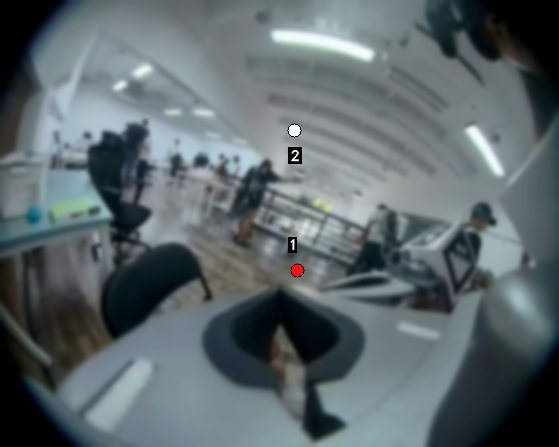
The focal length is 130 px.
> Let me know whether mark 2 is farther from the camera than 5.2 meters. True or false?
False
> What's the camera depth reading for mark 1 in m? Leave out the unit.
2.11
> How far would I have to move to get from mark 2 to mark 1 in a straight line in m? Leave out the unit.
3.89
